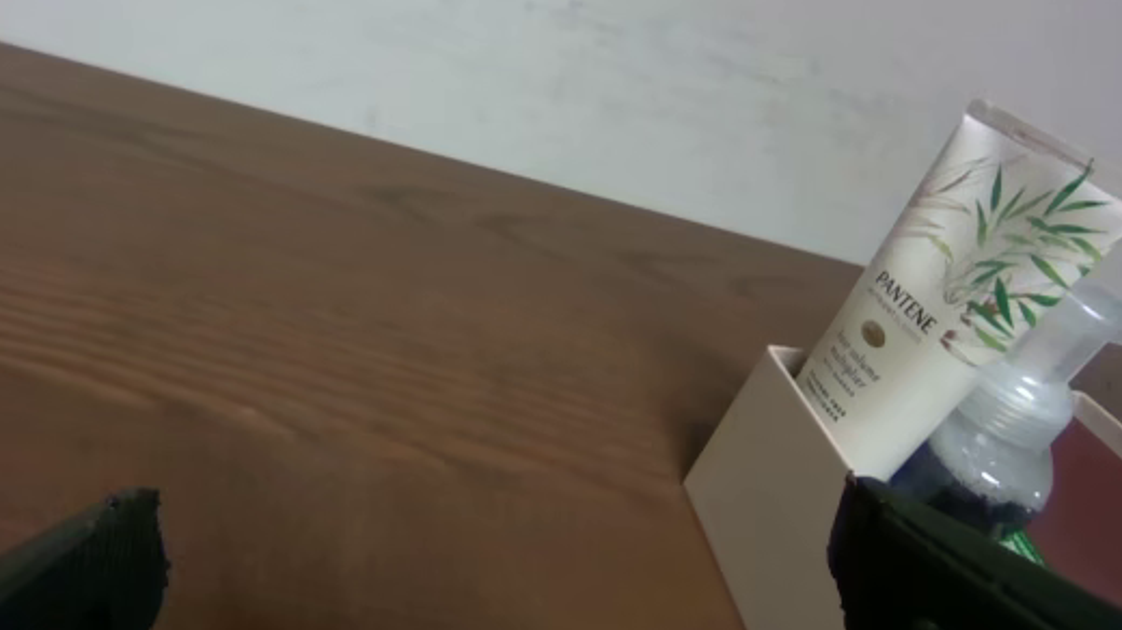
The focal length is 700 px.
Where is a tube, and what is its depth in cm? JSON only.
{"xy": [1019, 214], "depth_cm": 22.1}
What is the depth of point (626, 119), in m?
0.592
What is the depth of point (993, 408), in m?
0.253
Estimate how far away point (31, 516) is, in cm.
25.0
